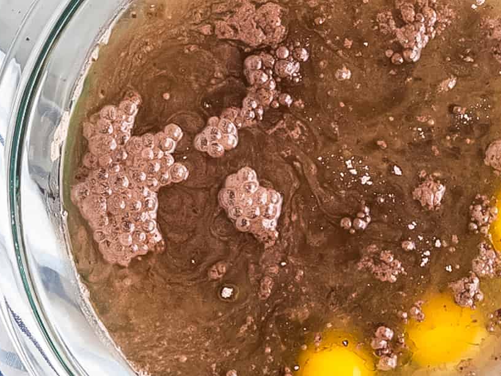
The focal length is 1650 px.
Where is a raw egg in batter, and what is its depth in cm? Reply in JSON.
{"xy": [444, 332], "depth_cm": 65.3}
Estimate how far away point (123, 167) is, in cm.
65.1
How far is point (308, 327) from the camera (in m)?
0.647
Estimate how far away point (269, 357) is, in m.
0.648
